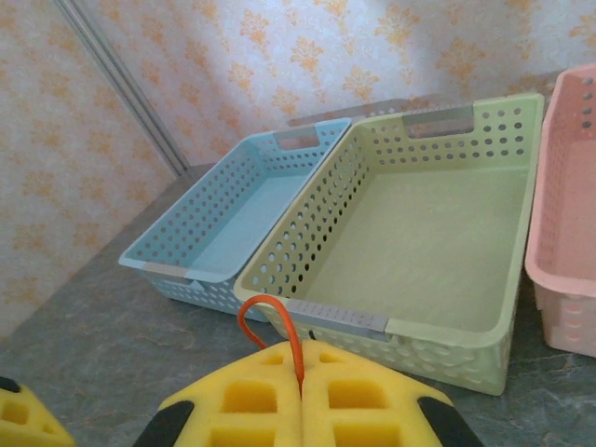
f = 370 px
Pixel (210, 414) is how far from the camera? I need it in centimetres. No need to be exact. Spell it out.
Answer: Six centimetres.
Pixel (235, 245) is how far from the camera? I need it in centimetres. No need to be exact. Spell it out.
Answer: Fifty-two centimetres.
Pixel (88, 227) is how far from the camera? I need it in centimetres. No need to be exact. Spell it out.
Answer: Seventy-two centimetres.
